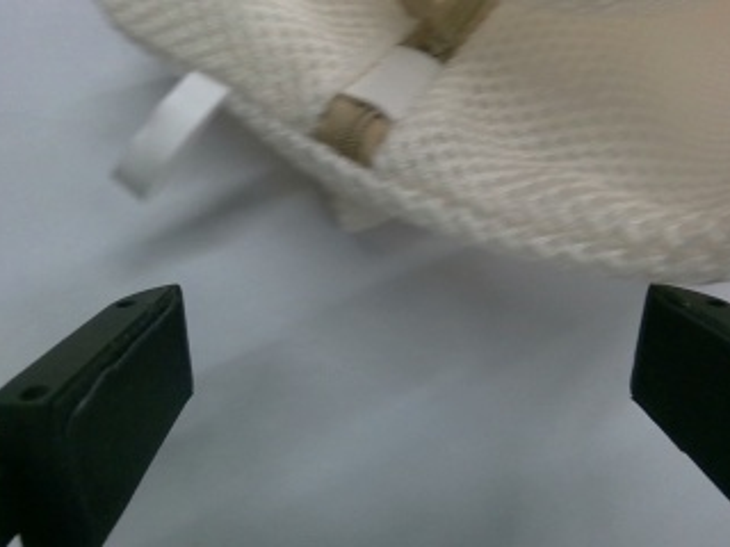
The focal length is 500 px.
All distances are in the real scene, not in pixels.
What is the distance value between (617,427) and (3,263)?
7.17 inches

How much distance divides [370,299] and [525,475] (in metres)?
0.07

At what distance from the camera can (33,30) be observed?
0.16 metres

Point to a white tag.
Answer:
(165, 128)

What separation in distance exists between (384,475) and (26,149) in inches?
5.59

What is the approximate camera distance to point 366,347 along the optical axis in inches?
5.67

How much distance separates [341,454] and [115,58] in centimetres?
14.5

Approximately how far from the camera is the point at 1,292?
0.13 metres

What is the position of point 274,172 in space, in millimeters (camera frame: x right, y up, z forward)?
(-29, 32, 158)

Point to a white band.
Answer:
(395, 87)

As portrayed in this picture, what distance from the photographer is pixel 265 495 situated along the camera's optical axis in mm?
126

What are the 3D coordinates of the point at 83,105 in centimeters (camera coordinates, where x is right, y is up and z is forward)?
(-8.9, 5.3, 15.5)

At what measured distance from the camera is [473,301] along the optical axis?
154 millimetres

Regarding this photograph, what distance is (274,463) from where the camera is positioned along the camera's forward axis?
13.0 centimetres

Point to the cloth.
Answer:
(585,147)

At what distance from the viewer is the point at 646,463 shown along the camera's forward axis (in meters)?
0.14

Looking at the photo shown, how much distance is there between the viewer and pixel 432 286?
0.15 meters
